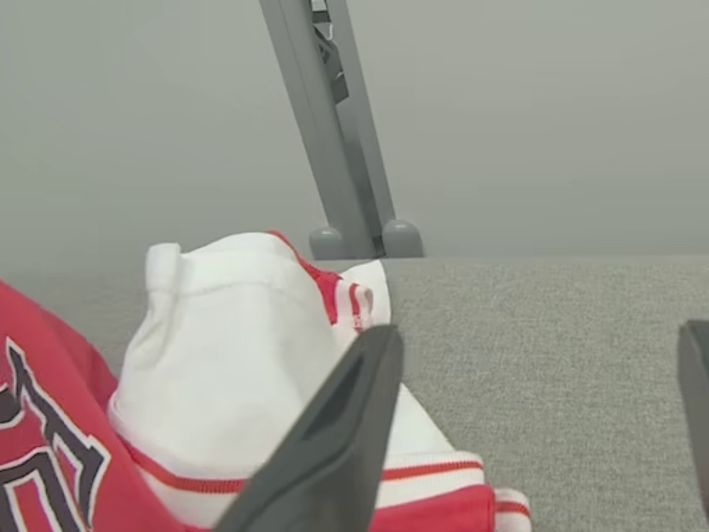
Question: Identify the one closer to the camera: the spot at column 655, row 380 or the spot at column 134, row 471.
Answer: the spot at column 134, row 471

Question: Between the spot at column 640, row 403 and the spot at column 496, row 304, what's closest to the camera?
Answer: the spot at column 640, row 403

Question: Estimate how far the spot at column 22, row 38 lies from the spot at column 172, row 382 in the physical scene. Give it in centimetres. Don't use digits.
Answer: sixty centimetres

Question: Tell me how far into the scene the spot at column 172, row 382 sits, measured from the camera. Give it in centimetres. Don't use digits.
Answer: twenty-four centimetres

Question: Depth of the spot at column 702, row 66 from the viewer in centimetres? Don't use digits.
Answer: fifty-three centimetres

